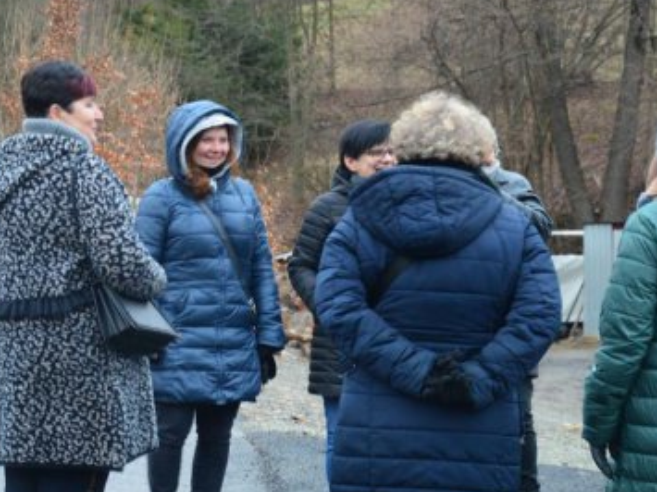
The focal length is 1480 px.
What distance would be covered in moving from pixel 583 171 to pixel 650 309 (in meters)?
28.4

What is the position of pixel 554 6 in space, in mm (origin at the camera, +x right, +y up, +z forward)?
(4282, 4548, 28404)

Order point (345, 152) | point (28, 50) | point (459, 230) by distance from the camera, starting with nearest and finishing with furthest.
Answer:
point (459, 230) < point (345, 152) < point (28, 50)

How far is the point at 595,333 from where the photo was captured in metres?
21.7

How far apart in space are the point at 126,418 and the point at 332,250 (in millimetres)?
958

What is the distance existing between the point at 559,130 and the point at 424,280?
2653 cm

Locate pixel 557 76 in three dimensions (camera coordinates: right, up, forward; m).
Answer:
(4.57, 3.37, 29.79)

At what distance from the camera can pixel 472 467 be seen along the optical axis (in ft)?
14.1

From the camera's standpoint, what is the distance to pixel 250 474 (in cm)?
859

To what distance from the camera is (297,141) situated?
32755 millimetres

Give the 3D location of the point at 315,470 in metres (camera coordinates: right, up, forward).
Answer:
(-0.08, -1.34, 8.77)

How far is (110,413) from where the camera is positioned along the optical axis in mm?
4773

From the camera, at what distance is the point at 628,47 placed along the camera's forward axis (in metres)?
29.3

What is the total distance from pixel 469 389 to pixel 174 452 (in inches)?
98.5

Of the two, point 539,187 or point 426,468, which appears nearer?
point 426,468

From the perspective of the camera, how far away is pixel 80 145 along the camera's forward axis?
4815 mm

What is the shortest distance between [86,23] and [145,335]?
69.6ft

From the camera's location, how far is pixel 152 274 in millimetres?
4813

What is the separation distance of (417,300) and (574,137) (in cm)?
2783

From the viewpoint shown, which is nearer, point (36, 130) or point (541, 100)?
point (36, 130)

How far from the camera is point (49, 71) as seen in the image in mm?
4930

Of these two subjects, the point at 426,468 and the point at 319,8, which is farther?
the point at 319,8

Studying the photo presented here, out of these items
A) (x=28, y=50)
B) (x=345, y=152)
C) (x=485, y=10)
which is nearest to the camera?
(x=345, y=152)
